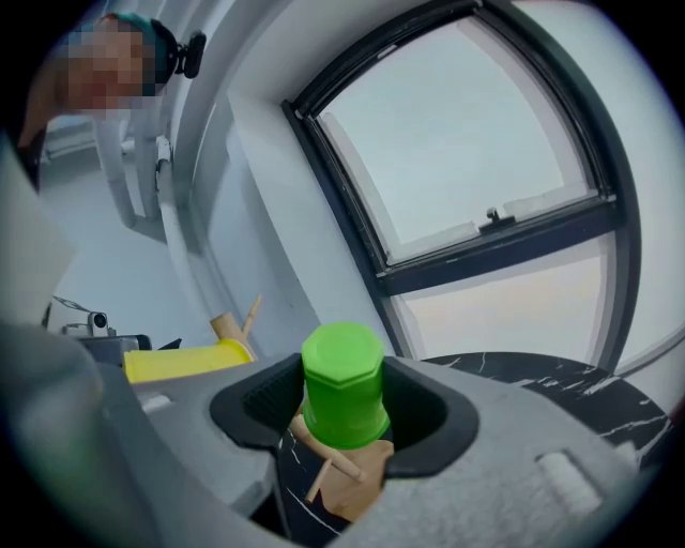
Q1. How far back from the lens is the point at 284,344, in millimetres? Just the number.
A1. 632

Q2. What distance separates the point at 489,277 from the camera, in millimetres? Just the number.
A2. 422

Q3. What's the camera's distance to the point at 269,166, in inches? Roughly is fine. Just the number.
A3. 15

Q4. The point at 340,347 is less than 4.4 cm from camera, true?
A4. no

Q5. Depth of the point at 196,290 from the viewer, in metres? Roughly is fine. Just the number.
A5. 0.65

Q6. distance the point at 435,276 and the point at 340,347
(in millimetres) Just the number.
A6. 485

